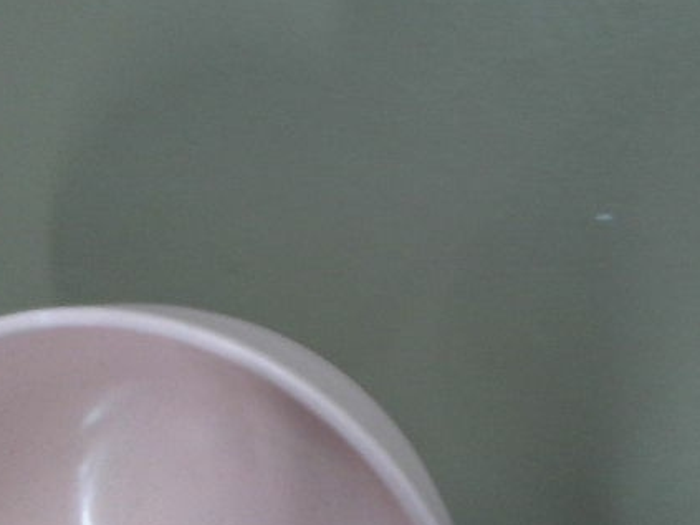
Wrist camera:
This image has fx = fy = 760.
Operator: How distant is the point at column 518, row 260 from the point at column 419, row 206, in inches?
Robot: roughly 1.3 in
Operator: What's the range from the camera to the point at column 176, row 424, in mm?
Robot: roughly 210 mm
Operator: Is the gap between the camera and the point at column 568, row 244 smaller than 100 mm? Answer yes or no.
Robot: no
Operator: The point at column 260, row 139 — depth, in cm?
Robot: roughly 23.6 cm
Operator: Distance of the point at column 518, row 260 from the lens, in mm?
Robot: roughly 221 mm
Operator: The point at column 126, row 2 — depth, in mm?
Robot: roughly 242 mm
